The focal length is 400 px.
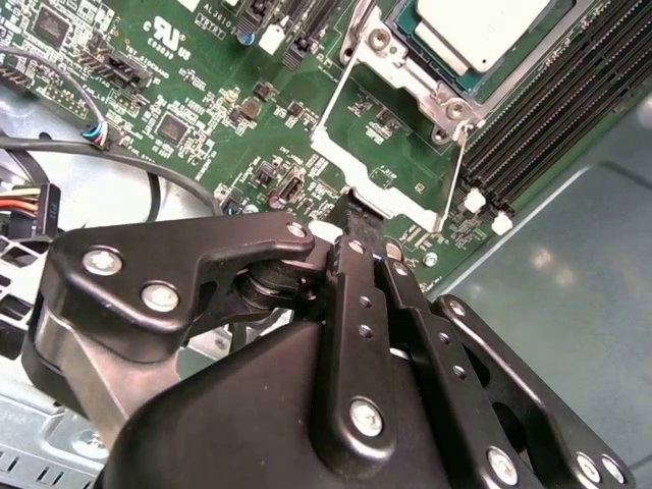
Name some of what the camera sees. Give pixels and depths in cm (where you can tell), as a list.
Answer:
- green board [203,91]: 17.6 cm
- thin wire lever [452,184]
- cover [336,154]: 19.3 cm
- cpu [489,26]: 15.9 cm

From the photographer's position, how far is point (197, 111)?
18.0 cm

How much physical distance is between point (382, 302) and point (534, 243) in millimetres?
130

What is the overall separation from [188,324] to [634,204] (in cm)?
17.8

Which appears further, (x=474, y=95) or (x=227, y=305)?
(x=474, y=95)

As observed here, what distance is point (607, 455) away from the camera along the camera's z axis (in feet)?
0.283

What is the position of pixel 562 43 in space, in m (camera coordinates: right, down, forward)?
(0.102, -0.086, 0.171)

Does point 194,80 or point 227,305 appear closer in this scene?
point 227,305

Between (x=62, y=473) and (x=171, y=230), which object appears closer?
(x=171, y=230)

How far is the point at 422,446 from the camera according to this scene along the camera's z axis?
0.071 meters

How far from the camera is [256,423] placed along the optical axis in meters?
0.061

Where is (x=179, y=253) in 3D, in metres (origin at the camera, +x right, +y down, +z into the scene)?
(-0.030, 0.002, 0.083)

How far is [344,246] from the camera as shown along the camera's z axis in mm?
121

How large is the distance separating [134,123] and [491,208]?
17.0 cm

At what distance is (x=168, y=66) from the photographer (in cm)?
17.0

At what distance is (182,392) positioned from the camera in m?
0.061

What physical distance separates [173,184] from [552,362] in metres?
0.193

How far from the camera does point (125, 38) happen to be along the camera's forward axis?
6.45 inches
